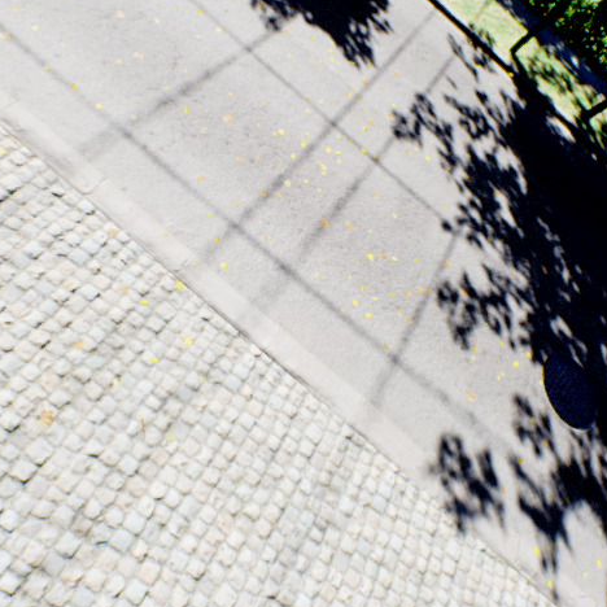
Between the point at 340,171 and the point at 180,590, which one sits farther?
the point at 340,171

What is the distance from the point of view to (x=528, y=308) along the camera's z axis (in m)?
7.19

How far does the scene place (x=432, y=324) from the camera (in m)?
6.15

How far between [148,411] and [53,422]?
0.83m

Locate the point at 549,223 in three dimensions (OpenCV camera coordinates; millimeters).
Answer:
(4686, -1583, 8265)

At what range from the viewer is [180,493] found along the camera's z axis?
4.05 m

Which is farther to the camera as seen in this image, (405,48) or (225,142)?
(405,48)

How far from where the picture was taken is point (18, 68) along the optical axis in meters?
4.42

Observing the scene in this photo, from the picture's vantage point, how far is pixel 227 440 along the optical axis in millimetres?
4361

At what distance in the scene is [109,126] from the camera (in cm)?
473

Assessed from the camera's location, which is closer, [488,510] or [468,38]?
[488,510]

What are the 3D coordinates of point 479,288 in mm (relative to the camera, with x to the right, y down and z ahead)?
(2748, -279, 6819)

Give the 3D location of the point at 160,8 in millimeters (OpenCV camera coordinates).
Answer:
(-2135, -4409, 5601)

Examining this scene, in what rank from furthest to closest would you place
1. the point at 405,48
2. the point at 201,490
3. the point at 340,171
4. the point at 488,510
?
the point at 405,48 → the point at 340,171 → the point at 488,510 → the point at 201,490

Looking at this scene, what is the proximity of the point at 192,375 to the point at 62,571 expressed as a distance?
1874 millimetres

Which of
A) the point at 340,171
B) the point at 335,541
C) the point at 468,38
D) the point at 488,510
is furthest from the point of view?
the point at 468,38

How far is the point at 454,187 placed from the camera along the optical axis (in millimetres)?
7351

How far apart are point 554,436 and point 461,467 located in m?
1.88

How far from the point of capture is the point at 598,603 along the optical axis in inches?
236

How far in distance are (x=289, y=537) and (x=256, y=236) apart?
3.31 m

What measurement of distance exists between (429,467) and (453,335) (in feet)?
6.08

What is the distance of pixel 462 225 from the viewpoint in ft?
23.4

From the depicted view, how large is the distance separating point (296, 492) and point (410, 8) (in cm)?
964
